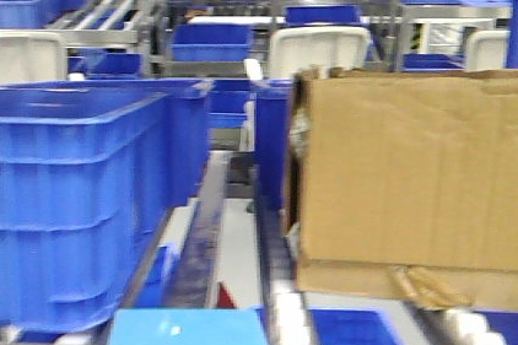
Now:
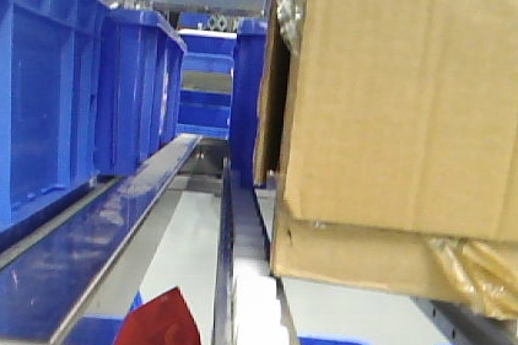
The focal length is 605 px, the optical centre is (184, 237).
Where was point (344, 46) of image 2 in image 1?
[330, 160]
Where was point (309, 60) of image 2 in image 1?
[311, 169]
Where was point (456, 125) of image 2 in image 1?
[399, 202]
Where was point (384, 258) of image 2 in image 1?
[365, 278]
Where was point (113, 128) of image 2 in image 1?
[171, 172]
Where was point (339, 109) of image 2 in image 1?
[330, 196]
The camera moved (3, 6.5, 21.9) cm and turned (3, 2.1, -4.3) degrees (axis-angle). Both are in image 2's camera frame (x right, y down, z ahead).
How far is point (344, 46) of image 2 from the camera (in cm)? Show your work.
Same point in image 1: (330, 160)
Lens distortion: small
Corrected for the turn = (330, 160) rotated by (-3, -2.1, 4.3) degrees = (310, 203)
Parallax in y = 203 - 46 = 157 px
Pixels from centre = 203 - 237 = -34 px
Depth = (focal length * move down - pixels from centre * move ahead) / parallax = (605 * 6.5 - (-34) * 21.9) / 157 = (3932.5 - (-744.6)) / 157 = 4677.1 / 157 = 29.8 cm
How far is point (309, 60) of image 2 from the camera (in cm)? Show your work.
Same point in image 1: (311, 169)
Lens distortion: small
Corrected for the turn = (311, 169) rotated by (-3, -2.1, 4.3) degrees = (291, 210)
Parallax in y = 210 - 60 = 150 px
Pixels from centre = 210 - 237 = -27 px
Depth = (focal length * move down - pixels from centre * move ahead) / parallax = (605 * 6.5 - (-27) * 21.9) / 150 = (3932.5 - (-591.3)) / 150 = 4523.8 / 150 = 30.2 cm
